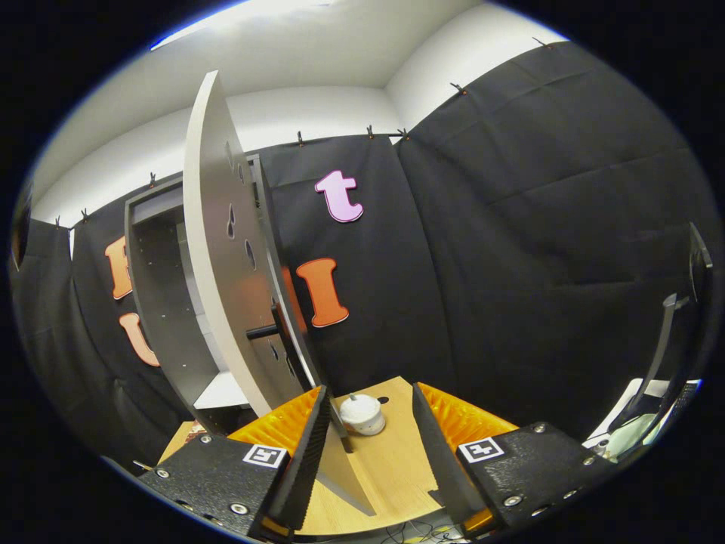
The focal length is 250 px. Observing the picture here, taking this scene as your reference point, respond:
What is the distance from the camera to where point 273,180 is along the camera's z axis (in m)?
0.686

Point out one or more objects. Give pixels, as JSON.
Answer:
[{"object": "cabinet door", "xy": [219, 295]}, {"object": "small white pot", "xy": [361, 414]}]

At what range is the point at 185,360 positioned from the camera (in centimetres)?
42.8

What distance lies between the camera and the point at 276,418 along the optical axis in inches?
3.44

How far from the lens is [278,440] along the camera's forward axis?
70 millimetres

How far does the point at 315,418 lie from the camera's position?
0.092 meters

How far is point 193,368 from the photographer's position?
443 mm

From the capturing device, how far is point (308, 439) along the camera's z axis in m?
0.074

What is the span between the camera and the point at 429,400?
10.7 cm
